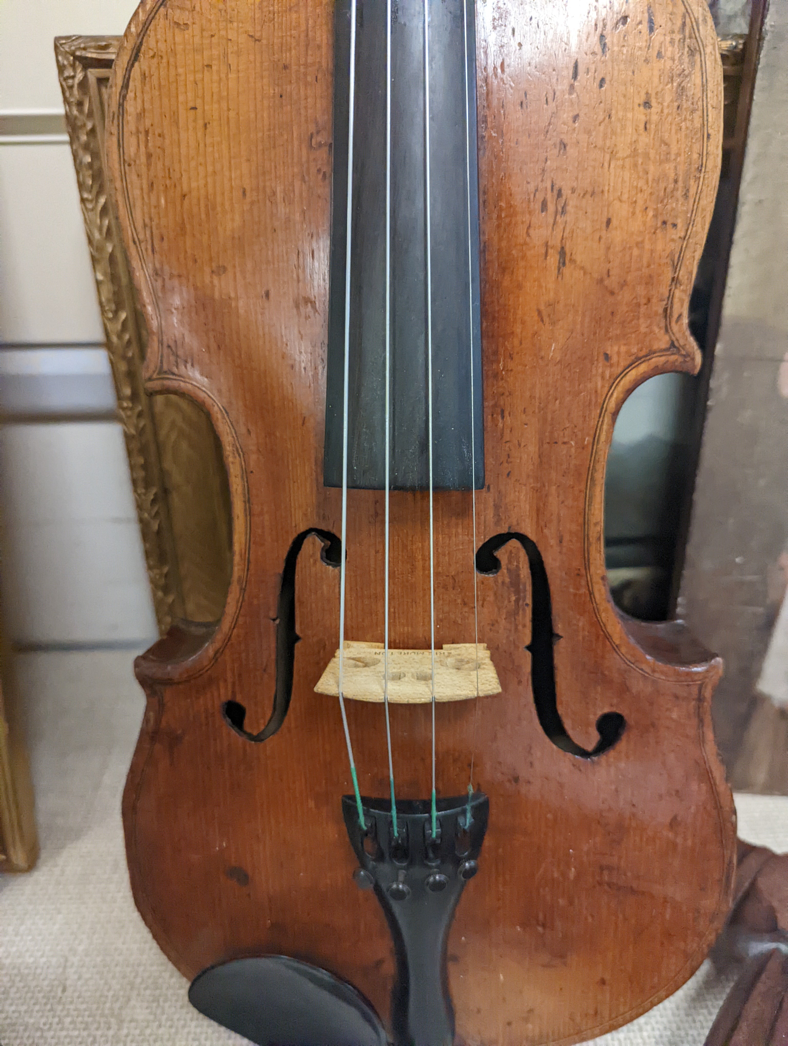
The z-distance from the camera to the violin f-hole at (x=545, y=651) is 0.238 meters.
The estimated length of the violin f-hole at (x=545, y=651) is 0.075 meters.
